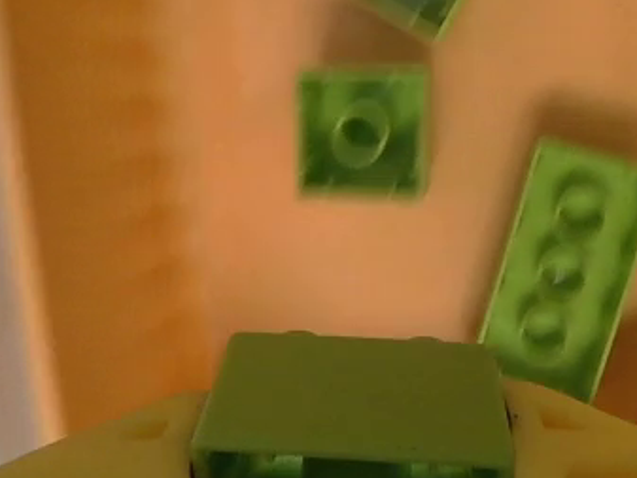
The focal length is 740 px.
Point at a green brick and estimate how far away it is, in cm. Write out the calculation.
Position in the image: (586, 203)
Edges: (507, 251), (626, 287)
Size in pixels = sqrt((626 - 507)^2 + (287 - 251)^2) = 124 px
Actual size: about 3.0 cm
Distance from the camera = focal length * actual size / size in pixels = 740 * 3.0 / 124 = 17.9 cm
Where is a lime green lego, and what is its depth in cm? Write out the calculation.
Position in the image: (352, 460)
Edges: (191, 466), (511, 466)
Size in pixels = 511 - 191 = 320 px
Actual size: about 3.0 cm
Distance from the camera = focal length * actual size / size in pixels = 740 * 3.0 / 320 = 6.9 cm
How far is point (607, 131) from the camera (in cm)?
19.0
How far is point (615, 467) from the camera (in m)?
0.069
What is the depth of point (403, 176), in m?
0.179
